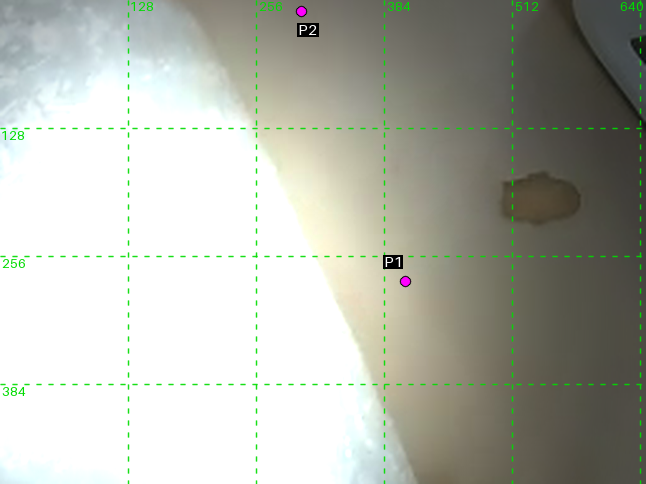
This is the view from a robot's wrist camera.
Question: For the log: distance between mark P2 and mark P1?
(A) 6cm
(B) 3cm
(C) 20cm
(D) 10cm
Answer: (A)

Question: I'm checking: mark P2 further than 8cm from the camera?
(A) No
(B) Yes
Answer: (B)

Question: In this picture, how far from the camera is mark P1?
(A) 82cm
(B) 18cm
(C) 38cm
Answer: (B)

